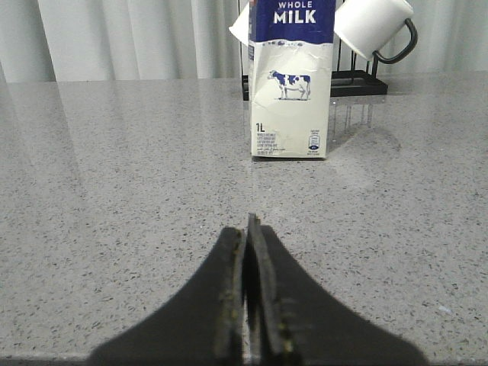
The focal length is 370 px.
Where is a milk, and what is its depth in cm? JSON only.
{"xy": [290, 32], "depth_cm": 32.2}
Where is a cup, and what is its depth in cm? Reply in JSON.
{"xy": [367, 23], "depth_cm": 51.6}
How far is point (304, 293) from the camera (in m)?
0.077
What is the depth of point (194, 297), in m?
0.075
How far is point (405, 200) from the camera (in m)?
0.294
